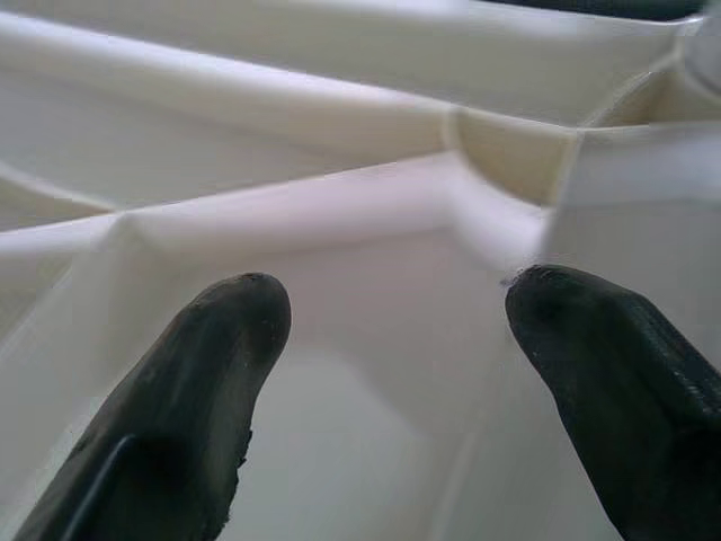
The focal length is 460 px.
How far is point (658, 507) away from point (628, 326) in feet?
0.079

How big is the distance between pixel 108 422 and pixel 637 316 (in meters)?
0.075

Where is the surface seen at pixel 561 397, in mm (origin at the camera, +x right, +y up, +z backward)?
(35, -23, -83)

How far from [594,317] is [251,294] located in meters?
0.059

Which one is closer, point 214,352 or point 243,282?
point 214,352

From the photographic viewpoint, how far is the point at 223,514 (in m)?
0.068

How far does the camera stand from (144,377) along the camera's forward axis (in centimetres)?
6.2

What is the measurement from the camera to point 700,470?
54 mm

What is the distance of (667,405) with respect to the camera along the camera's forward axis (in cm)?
5.7

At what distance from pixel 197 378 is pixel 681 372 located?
0.064 m

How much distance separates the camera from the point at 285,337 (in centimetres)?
10.0

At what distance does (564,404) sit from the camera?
8.2 centimetres

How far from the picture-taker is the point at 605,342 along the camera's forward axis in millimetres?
69

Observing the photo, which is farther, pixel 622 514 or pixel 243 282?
pixel 243 282

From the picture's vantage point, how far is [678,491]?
5.7 cm

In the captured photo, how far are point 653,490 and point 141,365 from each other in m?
0.072

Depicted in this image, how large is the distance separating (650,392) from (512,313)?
1.67 inches

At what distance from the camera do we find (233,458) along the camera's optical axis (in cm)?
7.1

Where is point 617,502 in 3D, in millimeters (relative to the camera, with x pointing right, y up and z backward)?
(37, -35, -68)

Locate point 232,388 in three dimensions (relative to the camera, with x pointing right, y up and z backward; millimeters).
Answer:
(-21, -18, -70)
